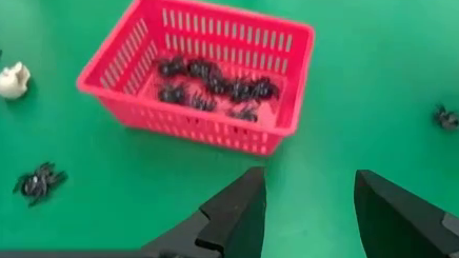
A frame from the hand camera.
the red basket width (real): 154 mm
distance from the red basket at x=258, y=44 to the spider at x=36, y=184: 204 mm
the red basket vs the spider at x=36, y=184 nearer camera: the spider
